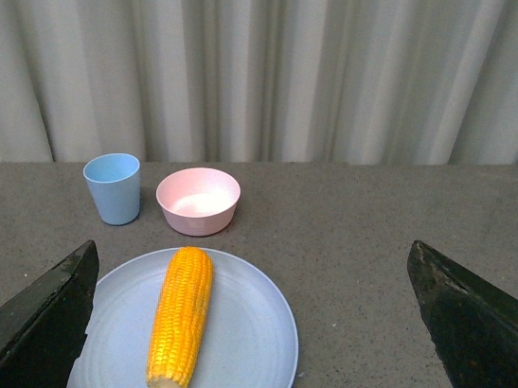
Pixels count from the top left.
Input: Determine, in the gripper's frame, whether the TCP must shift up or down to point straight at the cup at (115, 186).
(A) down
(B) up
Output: A
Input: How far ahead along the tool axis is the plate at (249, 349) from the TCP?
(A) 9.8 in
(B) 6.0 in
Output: B
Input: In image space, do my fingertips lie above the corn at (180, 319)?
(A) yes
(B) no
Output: A
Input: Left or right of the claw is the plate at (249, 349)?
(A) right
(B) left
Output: A
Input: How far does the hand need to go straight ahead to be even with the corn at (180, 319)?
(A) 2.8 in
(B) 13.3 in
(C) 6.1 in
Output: C
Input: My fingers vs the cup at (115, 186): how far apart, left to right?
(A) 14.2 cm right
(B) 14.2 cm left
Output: B
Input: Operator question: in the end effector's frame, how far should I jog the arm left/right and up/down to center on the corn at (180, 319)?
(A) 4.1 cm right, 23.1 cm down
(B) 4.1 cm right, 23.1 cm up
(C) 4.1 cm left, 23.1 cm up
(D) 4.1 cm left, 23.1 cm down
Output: D
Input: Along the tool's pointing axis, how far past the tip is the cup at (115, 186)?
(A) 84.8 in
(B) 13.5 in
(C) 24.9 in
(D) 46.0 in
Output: B
